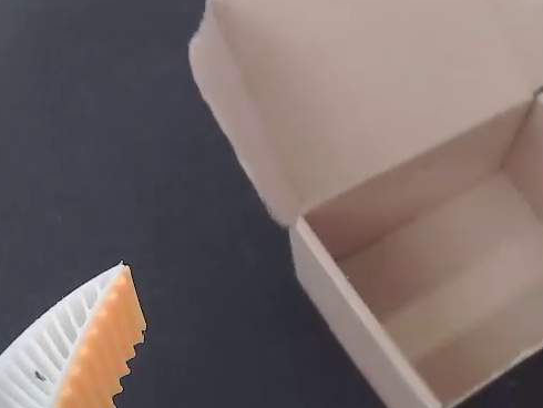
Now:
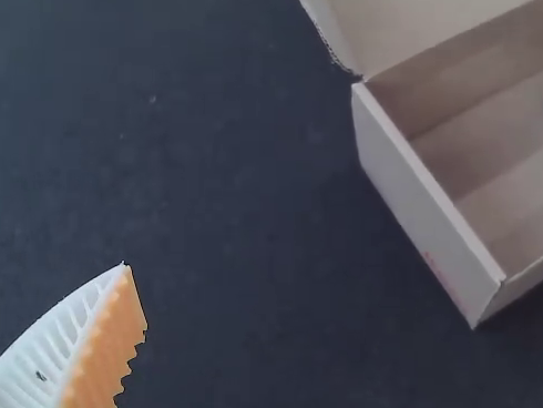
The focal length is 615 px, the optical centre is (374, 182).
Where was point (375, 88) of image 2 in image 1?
[311, 218]
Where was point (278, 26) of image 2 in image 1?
[219, 126]
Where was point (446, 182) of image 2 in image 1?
[380, 299]
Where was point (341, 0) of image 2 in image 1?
[281, 128]
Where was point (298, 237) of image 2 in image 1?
[236, 350]
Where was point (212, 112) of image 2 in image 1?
[152, 216]
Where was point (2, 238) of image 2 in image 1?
out of view
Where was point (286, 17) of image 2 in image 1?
hidden
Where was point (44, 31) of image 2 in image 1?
out of view
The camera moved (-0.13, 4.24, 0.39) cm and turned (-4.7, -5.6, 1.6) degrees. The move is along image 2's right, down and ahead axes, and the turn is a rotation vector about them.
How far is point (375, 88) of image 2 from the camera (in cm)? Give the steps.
In image 1: (311, 218)
Lens distortion: small
With the camera's turn undone = (311, 218) rotated by (4.7, 5.6, -1.6) degrees = (372, 168)
Parallax in y = 168 - 88 = 80 px
Pixels from centre = 168 - 182 = -14 px
Depth = (focal length × move down - pixels from centre × move ahead) / parallax = (615 × 4.24 - (-14) × 0.39) / 80 = (2607.6 - (-5.46)) / 80 = 2613.06 / 80 = 32.7 cm
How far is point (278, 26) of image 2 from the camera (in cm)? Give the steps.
In image 1: (219, 126)
Lens distortion: too large to triangulate
Estimated depth ≈ 44.5 cm
